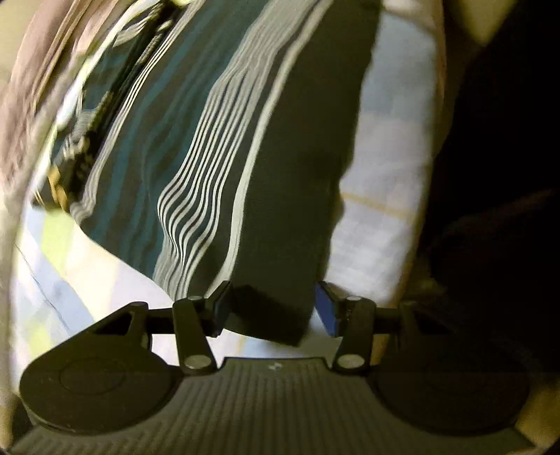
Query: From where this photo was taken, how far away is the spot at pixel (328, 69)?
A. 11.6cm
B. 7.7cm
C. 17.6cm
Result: C
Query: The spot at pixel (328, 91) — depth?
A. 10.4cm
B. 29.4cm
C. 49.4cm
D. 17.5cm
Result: D
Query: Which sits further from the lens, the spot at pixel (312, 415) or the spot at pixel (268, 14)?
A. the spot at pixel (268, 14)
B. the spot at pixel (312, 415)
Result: A
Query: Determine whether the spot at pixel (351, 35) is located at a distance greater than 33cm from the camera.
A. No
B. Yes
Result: A
